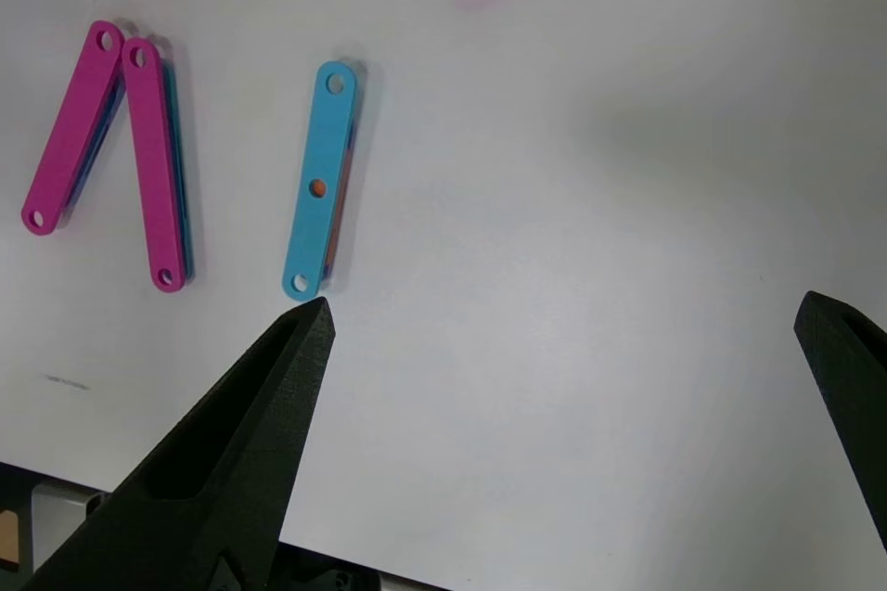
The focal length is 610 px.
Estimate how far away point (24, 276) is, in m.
0.368
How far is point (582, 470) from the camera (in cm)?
32.5
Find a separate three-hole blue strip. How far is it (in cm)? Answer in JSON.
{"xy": [330, 123], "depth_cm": 29.1}
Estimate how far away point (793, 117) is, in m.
0.262
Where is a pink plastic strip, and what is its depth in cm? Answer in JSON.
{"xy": [140, 54], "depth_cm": 30.5}
